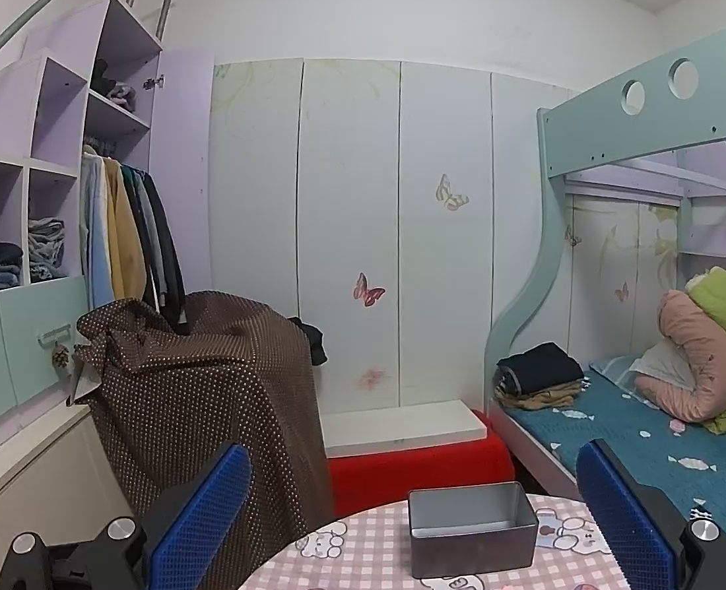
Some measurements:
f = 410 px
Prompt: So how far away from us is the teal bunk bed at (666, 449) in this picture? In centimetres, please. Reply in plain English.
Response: It's 96.3 cm away.

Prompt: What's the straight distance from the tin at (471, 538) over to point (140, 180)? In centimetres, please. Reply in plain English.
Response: It's about 141.2 cm.

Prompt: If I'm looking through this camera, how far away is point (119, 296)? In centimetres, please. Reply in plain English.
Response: Roughly 102.0 cm.

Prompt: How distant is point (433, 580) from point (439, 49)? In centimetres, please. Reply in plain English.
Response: Around 183.6 cm.

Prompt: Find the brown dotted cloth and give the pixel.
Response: (204, 390)

